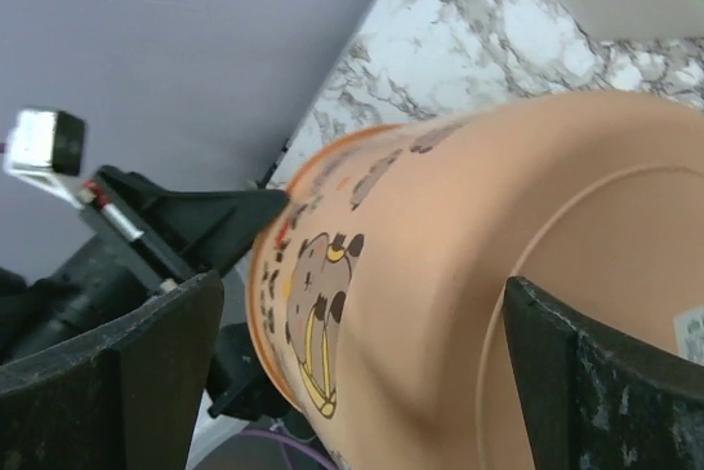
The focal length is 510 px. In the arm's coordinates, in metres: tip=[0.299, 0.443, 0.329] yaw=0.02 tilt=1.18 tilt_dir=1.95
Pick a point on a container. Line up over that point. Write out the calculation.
Container: pixel (624, 202)
Where the gripper would land: (390, 289)
Offset right in the image ~ 0.060 m
Offset up in the image ~ 0.026 m
Image right, in the arm's axes = (cos(yaw), sin(yaw)) = (cos(0.02), sin(0.02)) = (1.000, 0.020)
Image up, in the arm's axes = (-sin(yaw), cos(yaw)) = (-0.020, 1.000)
Move = offset right * image right + offset up * image up = 0.060 * (1.000, 0.020) + 0.026 * (-0.020, 1.000) = (0.059, 0.027) m
New position = tip + move = (0.299, 0.443) + (0.059, 0.027) = (0.358, 0.470) m
Length of the move = sqrt(0.059**2 + 0.027**2) = 0.065 m
Already lined up (within 0.02 m)? 0.065 >= 0.02, so no
